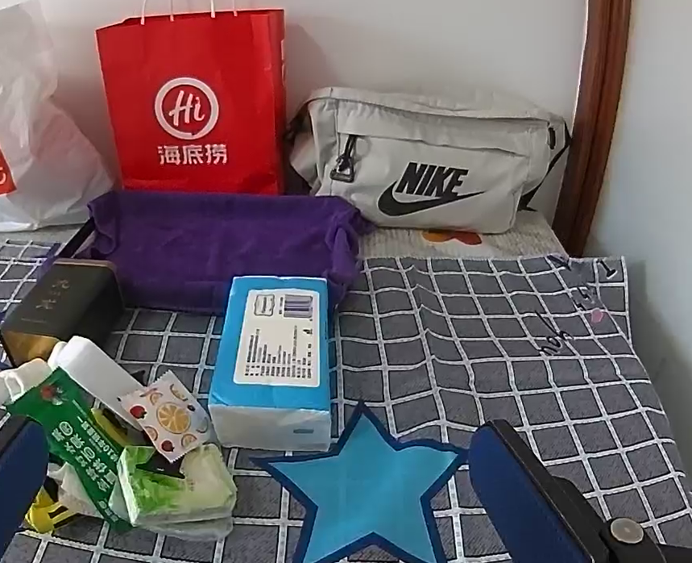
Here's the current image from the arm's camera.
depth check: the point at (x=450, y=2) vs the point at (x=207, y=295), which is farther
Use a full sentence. Of the pair the point at (x=450, y=2) and the point at (x=207, y=295), the one farther out is the point at (x=450, y=2).
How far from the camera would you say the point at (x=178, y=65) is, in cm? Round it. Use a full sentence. Measured from the camera, the point at (x=178, y=65) is 55 centimeters away.
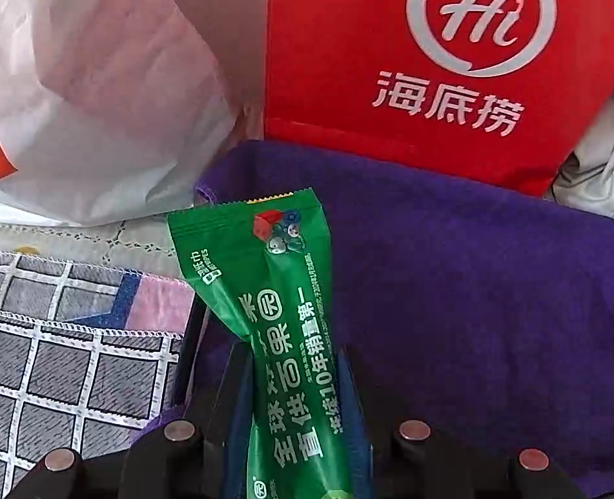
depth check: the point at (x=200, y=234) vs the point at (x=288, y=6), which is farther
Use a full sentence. Of the pair the point at (x=200, y=234) and the point at (x=288, y=6), the one farther out is the point at (x=288, y=6).
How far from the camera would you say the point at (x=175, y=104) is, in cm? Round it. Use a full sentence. Measured from the camera, the point at (x=175, y=104) is 20 centimeters away.
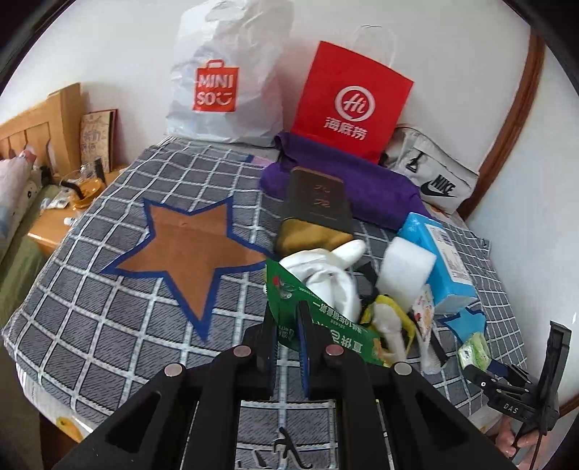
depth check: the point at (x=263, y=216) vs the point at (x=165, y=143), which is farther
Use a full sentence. Of the pair the point at (x=263, y=216) and the point at (x=165, y=143), the one farther out is the point at (x=165, y=143).
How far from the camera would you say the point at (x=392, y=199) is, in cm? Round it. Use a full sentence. Measured from the camera, the point at (x=392, y=199) is 45 centimeters away.
